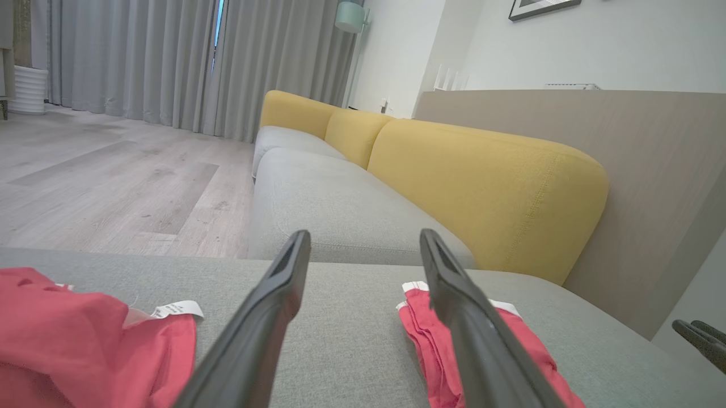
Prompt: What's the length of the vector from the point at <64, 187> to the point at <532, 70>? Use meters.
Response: 2.23 metres

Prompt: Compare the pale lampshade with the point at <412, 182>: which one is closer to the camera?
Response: The point at <412, 182>

